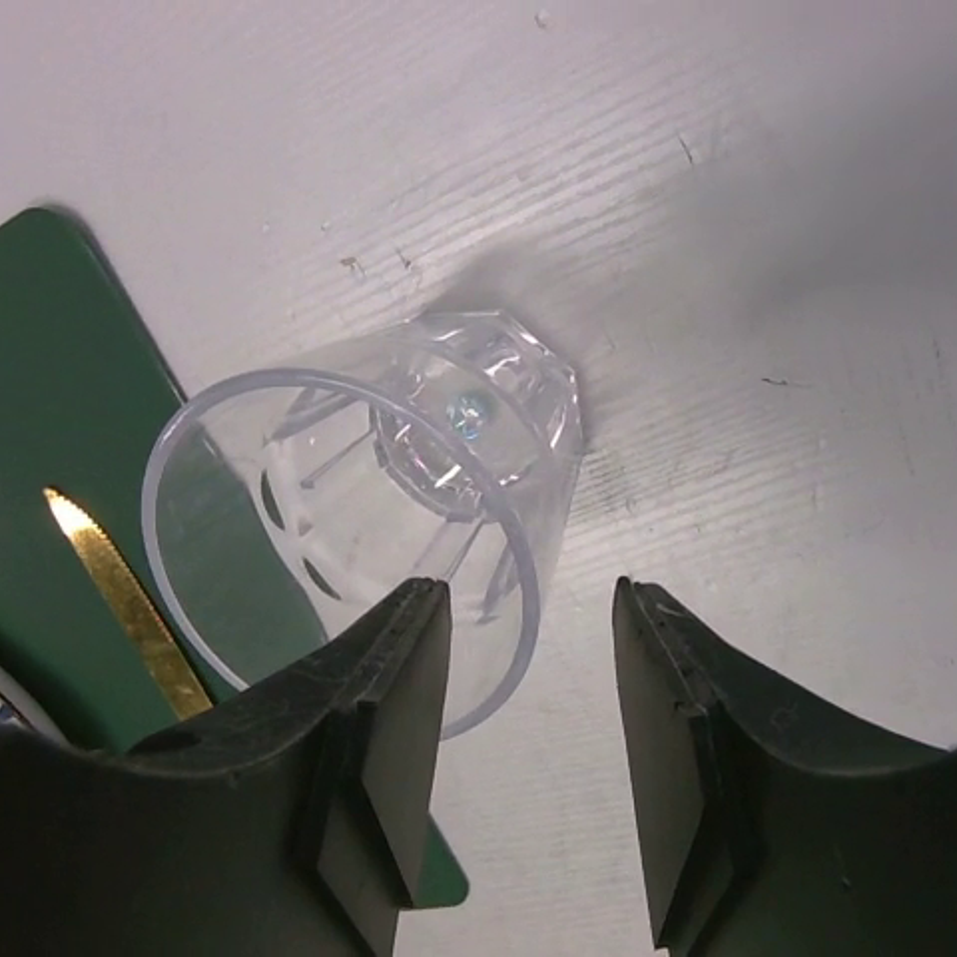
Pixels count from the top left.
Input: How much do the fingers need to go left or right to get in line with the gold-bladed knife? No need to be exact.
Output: Maybe 157 millimetres left.
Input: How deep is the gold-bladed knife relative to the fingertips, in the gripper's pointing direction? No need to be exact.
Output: It's 81 millimetres.
